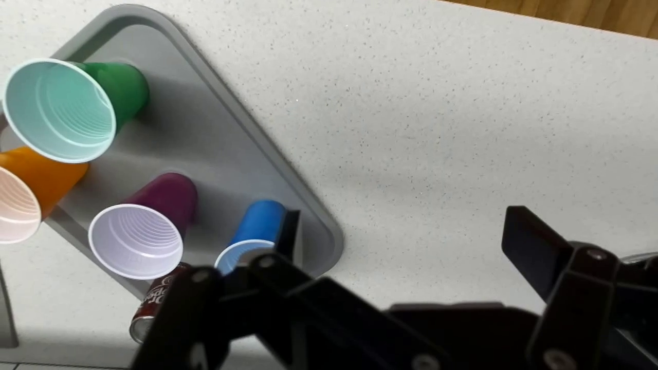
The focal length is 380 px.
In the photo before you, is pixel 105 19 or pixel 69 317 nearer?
pixel 105 19

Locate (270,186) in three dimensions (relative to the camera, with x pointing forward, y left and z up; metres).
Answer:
(0.497, 0.082, -0.008)

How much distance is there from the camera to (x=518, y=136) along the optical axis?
48.6 cm

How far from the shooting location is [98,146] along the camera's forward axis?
36.0cm

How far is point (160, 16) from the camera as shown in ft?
1.282

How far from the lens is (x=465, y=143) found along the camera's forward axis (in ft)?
1.597

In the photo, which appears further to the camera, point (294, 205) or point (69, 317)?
point (69, 317)

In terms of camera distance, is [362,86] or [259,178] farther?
[259,178]

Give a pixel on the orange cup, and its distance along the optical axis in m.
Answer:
[42,185], 0.374 m

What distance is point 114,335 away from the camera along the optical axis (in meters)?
0.597

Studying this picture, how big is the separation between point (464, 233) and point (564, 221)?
145mm

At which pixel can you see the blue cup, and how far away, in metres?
(257, 225), 0.433 metres

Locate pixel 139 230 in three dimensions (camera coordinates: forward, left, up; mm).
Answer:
(441, 227, -58)

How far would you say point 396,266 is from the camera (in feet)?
1.858

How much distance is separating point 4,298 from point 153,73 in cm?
42.6

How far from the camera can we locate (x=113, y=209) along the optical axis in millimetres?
385

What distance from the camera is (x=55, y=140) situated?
1.170 ft

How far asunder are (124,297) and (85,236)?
11.9 centimetres

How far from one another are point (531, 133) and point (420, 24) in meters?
0.205
